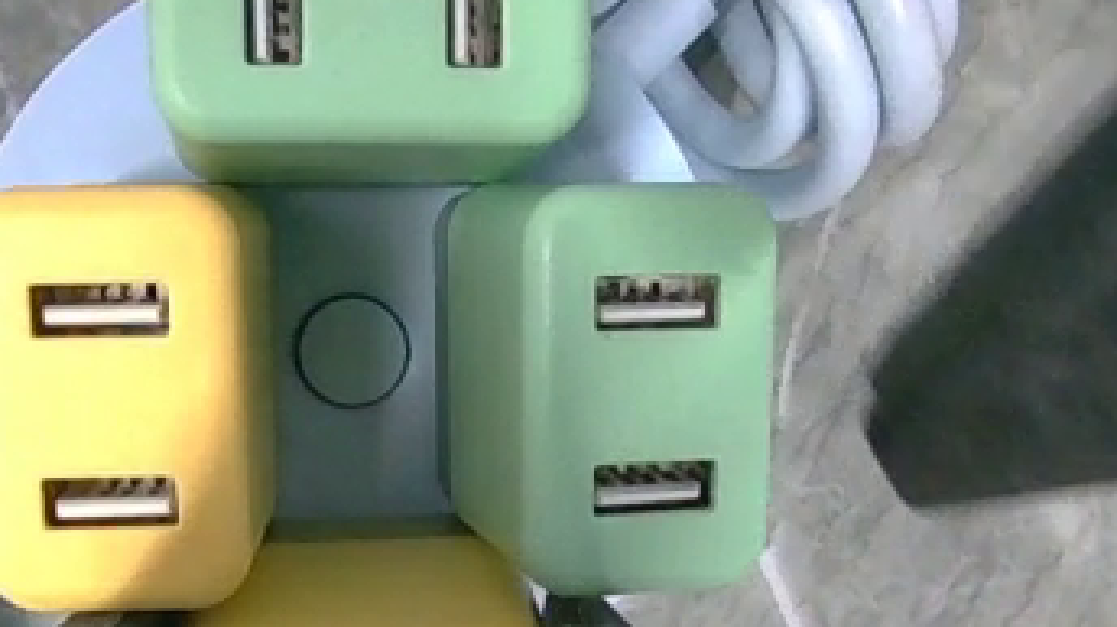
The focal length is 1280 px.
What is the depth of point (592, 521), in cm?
12.3
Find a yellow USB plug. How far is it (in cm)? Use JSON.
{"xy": [115, 303], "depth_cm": 11.6}
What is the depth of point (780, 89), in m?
0.177
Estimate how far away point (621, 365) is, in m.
0.120
